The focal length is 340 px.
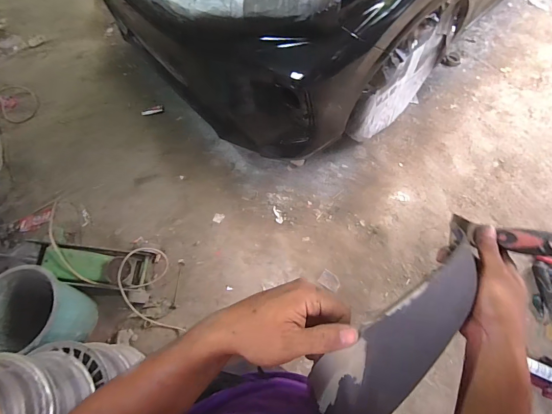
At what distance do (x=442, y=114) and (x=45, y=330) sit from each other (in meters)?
2.044

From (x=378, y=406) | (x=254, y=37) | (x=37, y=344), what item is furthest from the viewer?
(x=254, y=37)

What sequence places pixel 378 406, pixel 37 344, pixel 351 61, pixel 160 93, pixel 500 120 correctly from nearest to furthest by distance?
pixel 378 406 < pixel 351 61 < pixel 37 344 < pixel 500 120 < pixel 160 93

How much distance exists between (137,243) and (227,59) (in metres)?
0.973

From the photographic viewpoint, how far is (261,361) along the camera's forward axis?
0.323 metres

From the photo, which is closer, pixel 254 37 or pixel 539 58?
pixel 254 37

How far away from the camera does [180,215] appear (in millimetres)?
1789

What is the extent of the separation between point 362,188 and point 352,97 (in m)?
0.505

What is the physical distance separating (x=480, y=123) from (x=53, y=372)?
6.902 feet

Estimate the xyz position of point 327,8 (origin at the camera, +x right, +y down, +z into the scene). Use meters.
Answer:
(0.143, -0.544, 0.924)

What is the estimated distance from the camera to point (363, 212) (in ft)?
5.353

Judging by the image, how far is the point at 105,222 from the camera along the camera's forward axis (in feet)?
6.088

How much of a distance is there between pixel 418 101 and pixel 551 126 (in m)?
0.699

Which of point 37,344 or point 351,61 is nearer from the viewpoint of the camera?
point 351,61

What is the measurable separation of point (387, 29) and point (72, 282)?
164.8cm

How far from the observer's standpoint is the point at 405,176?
5.427ft

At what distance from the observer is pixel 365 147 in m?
1.768

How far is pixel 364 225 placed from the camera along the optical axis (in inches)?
63.07

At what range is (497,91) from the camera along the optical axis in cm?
177.7

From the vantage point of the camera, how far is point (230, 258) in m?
1.595

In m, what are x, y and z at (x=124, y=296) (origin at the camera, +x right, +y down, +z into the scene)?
(-0.679, 0.410, 1.617)

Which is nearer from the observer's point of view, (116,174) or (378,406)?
(378,406)

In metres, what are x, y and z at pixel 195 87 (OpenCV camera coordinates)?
(-0.356, -0.542, 1.583)
